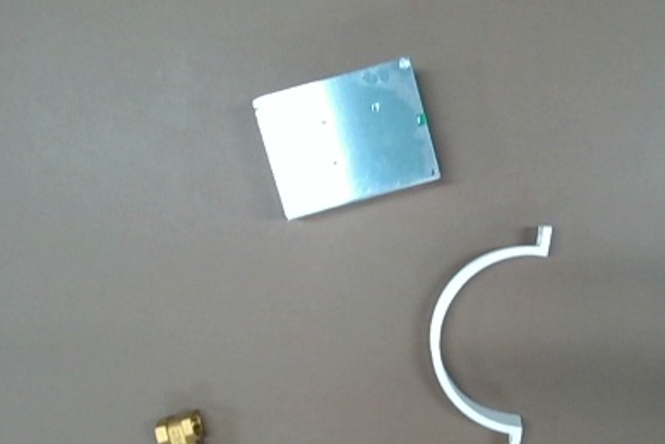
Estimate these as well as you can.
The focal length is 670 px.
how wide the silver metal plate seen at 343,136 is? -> 129 millimetres
